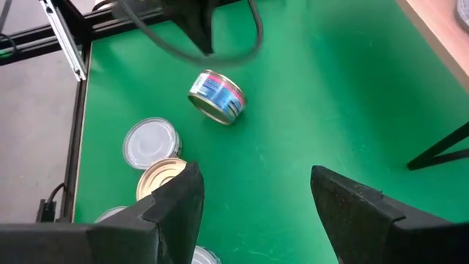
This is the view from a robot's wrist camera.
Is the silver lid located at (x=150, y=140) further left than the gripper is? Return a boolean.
true
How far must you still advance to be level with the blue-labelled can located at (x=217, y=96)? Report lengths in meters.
approximately 0.23 meters
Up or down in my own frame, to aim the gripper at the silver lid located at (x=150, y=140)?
down
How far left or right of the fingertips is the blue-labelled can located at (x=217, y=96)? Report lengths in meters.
left: 0.04 meters
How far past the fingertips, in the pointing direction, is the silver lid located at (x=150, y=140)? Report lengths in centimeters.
approximately 24 centimeters
